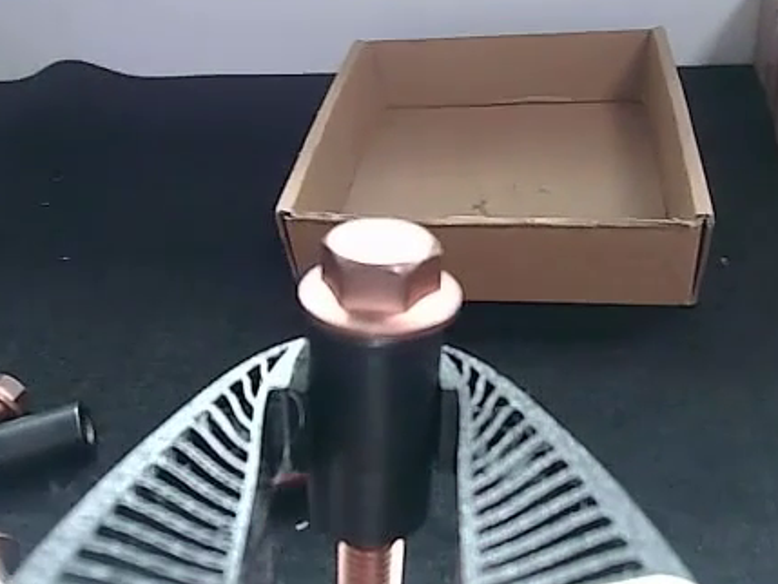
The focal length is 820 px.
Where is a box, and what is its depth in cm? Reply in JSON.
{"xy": [544, 151], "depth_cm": 37.6}
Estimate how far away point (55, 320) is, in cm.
34.4
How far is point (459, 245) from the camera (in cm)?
29.2
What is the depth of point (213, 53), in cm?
47.5
